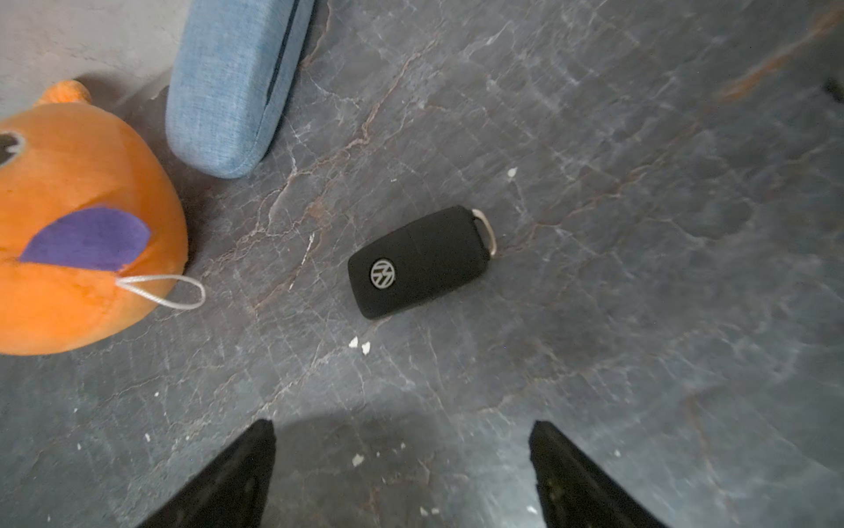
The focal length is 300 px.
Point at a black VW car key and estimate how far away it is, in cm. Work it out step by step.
Location: (418, 262)
Edge pixels: (407, 224), (437, 296)
Size in pixels = sqrt((437 - 407)**2 + (296 - 224)**2) = 78 px
True size ~ 3.3 cm
Depth = focal length * true size / size in pixels = 300 * 3.3 / 78 = 12.7 cm
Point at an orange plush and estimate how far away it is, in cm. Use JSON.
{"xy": [78, 218], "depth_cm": 11.8}
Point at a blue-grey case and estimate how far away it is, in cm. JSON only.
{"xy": [234, 82], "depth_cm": 15.2}
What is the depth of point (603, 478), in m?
0.068
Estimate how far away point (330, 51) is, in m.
0.175
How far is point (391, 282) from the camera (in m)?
0.133
